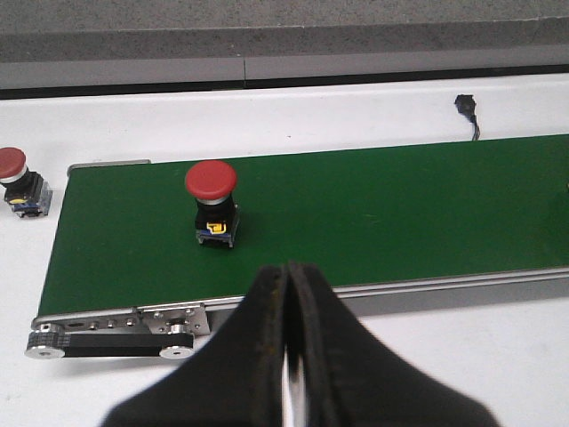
Suppose the red button at <210, 181> gets carried past the black plug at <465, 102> to its far side. Would it go left or right across the image? right
If the arm must approach the red button at <210, 181> from the side without crossing over the black plug in the image, should it come from the right or left? left
If a flash went off at the camera, which object would its light reach first, the black plug or the red button at <210, 181>? the red button
